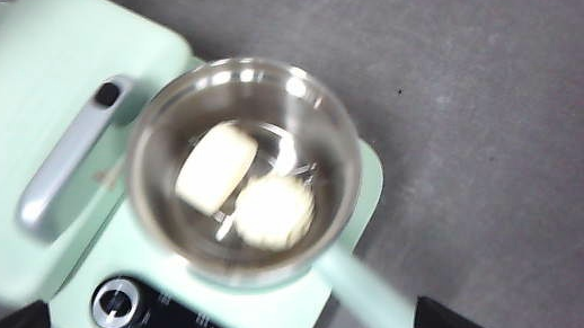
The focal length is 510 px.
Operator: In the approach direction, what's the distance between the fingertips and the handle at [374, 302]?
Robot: 6.7 in
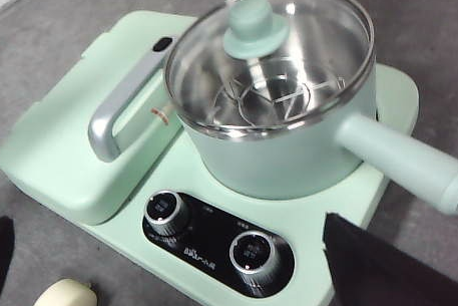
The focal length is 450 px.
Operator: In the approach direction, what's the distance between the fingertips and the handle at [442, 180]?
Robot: 4.8 in
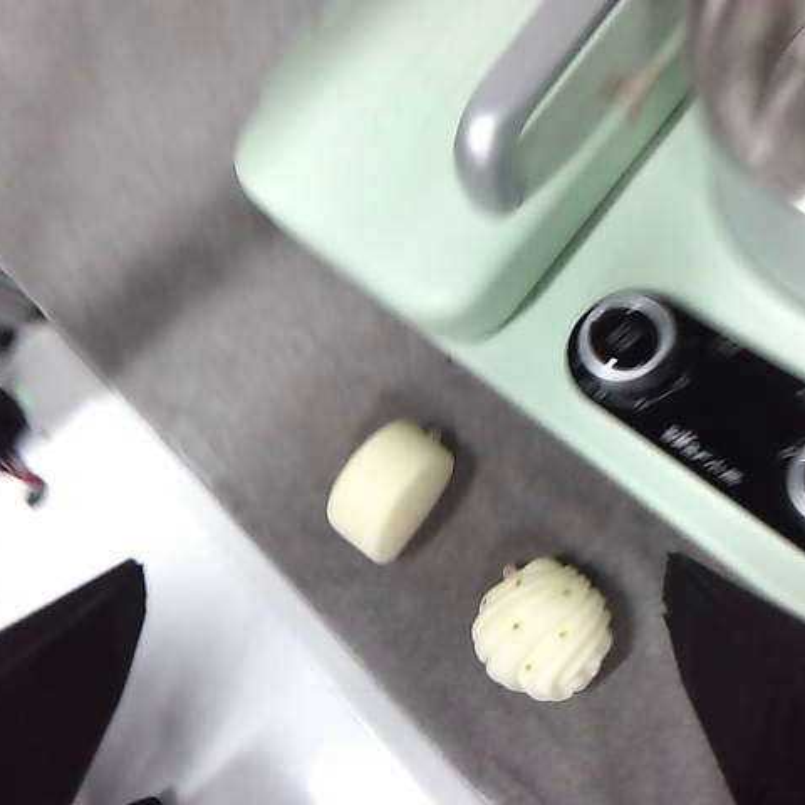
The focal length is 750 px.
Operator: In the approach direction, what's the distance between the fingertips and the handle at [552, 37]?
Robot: 7.4 in
